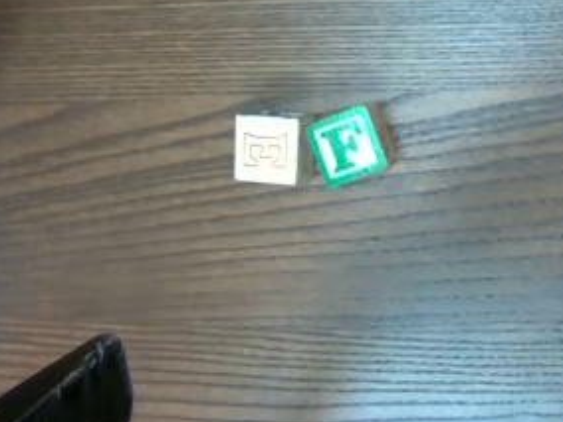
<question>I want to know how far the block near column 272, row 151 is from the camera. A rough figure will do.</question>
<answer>about 11 in</answer>
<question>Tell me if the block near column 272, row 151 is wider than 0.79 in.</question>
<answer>yes</answer>
